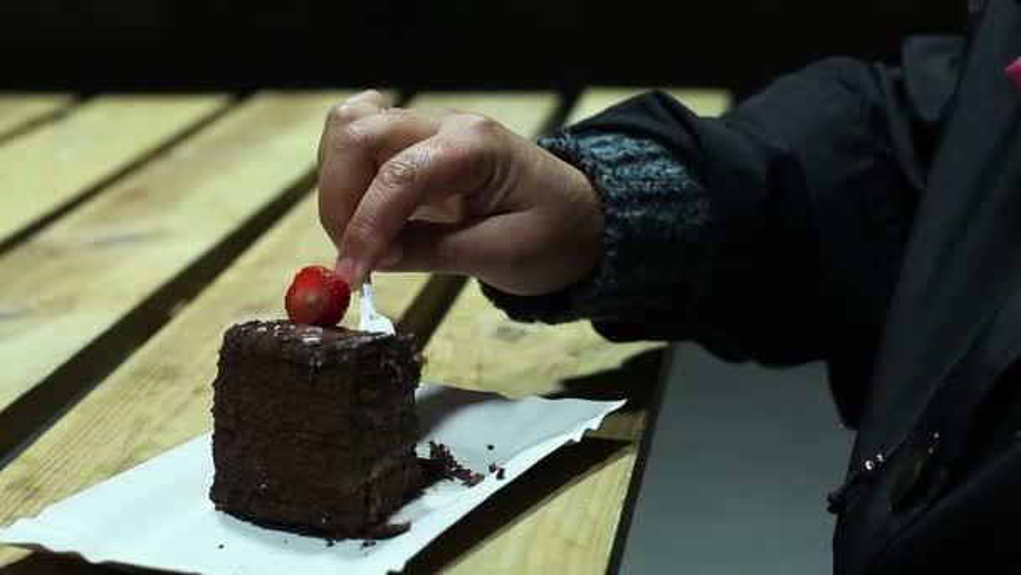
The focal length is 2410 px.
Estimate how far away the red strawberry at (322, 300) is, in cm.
71.9
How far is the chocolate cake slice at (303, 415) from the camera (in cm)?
70.2
